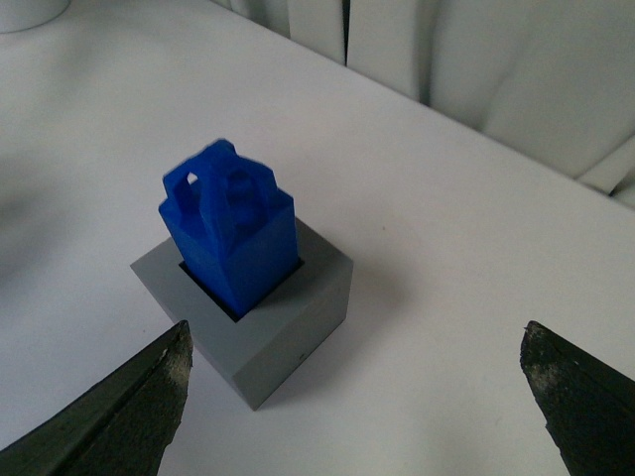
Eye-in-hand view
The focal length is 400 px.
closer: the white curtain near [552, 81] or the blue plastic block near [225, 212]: blue plastic block
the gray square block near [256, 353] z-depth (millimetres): 197
